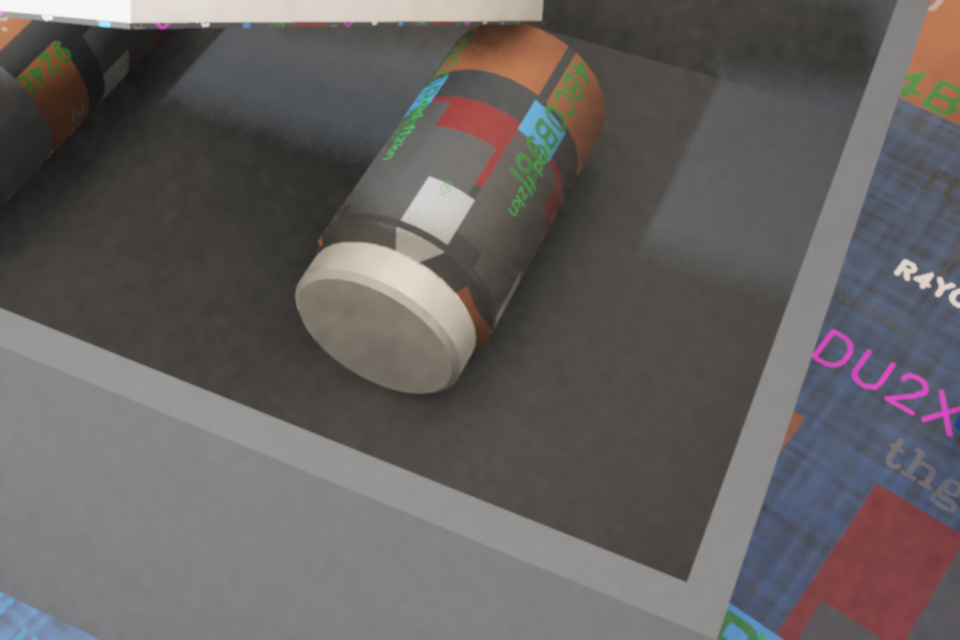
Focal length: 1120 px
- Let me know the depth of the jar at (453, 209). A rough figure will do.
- 33 centimeters
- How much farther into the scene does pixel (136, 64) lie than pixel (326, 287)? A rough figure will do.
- 13 centimeters
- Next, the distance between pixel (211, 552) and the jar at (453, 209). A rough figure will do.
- 15 centimeters
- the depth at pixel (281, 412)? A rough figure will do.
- 36 centimeters
